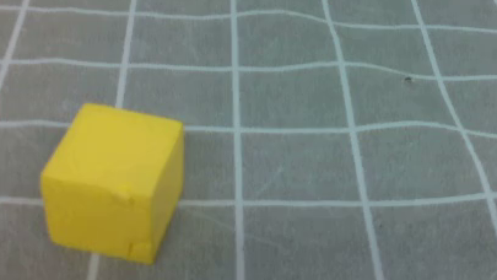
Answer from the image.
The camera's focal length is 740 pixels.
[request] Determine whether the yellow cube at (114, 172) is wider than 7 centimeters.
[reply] nope
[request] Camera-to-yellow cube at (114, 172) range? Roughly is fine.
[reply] 22 centimeters
